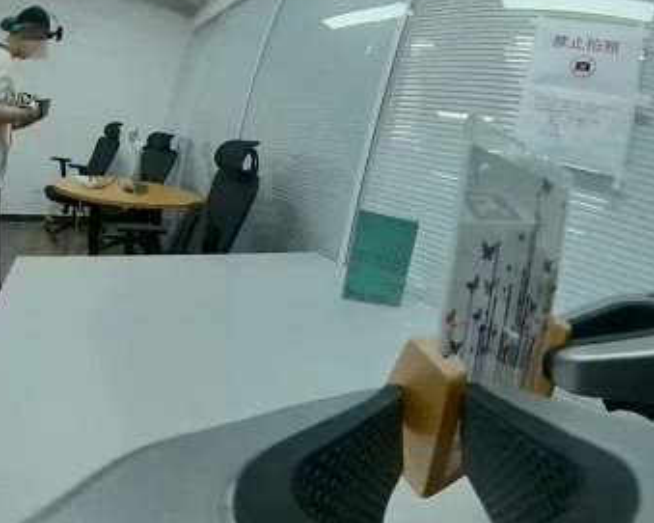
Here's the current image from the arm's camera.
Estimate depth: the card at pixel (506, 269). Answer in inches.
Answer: roughly 4.0 inches
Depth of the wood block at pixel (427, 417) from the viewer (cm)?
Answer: roughly 10.5 centimetres
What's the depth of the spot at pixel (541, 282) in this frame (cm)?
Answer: roughly 10.8 centimetres
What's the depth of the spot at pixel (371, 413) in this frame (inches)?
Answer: roughly 3.6 inches
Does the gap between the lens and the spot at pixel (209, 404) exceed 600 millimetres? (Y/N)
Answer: N
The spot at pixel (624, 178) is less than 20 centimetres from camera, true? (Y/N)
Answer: N
